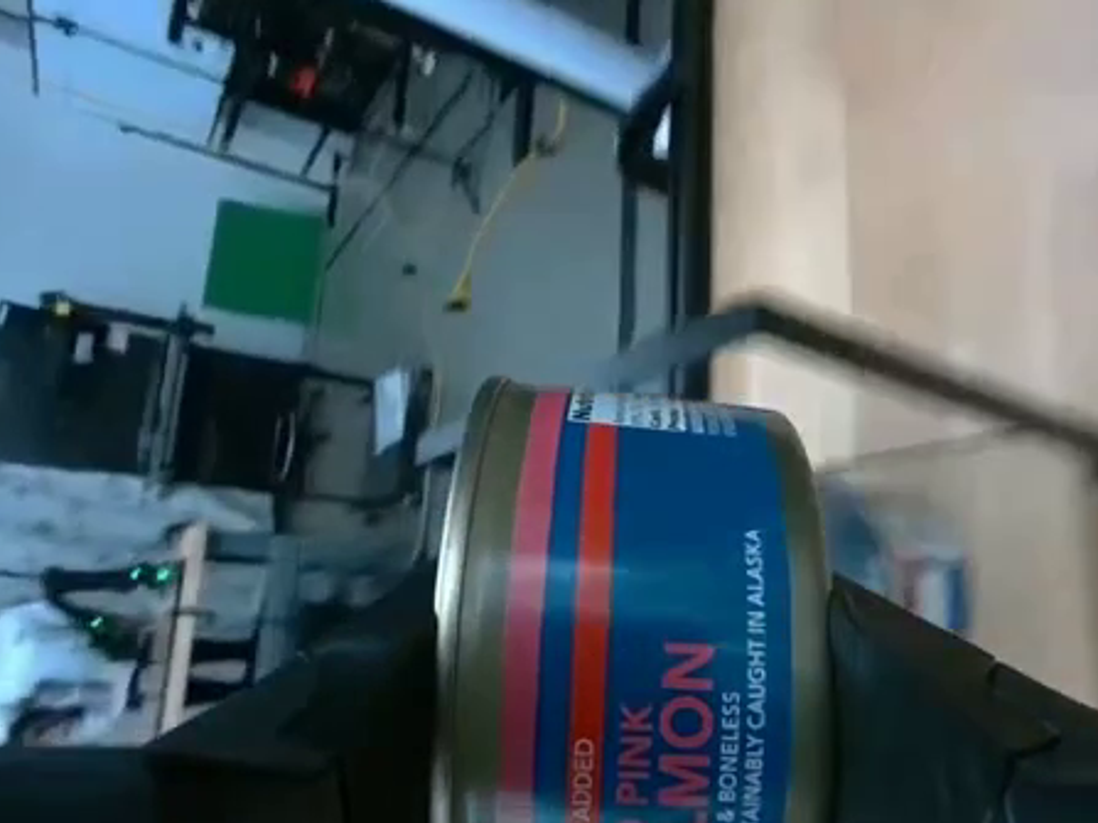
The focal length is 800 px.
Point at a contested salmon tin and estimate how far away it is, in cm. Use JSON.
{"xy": [634, 716], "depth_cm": 8.1}
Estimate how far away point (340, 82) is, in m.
4.140
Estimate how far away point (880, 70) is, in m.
0.386
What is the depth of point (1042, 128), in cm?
30.9
